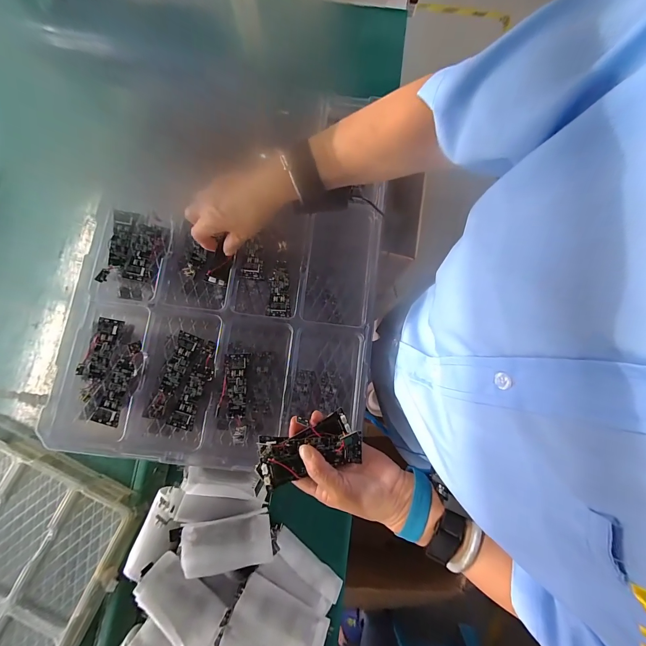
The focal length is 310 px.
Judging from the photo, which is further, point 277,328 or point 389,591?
point 389,591

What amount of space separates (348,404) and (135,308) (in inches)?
12.91

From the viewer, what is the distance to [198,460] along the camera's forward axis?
1.306 ft

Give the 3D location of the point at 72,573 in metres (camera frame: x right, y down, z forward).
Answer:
(-0.378, 0.377, 0.468)

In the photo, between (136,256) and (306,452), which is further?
(136,256)

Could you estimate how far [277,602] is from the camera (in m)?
0.419

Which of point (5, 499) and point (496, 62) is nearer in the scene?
point (496, 62)

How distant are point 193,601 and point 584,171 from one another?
60.1cm

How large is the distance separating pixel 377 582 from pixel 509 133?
108.1 centimetres

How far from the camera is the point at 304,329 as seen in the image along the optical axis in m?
0.425

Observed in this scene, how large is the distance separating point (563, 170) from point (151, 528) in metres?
0.623

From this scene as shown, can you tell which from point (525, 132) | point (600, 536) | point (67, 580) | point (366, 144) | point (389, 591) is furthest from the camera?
point (389, 591)

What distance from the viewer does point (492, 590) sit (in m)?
0.294

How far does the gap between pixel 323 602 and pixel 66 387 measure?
1.501 ft

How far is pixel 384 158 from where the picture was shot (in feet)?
1.020

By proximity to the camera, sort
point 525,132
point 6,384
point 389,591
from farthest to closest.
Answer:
point 389,591
point 6,384
point 525,132

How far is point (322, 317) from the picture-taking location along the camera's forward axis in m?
0.442

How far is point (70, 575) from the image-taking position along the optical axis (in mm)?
467

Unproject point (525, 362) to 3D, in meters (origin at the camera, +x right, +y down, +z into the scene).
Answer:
(0.122, 0.024, 0.186)

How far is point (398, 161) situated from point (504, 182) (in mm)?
121

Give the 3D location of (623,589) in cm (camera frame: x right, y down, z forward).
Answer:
(14.9, 13.2, 15.3)

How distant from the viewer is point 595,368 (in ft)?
0.492

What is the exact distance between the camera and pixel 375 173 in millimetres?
331
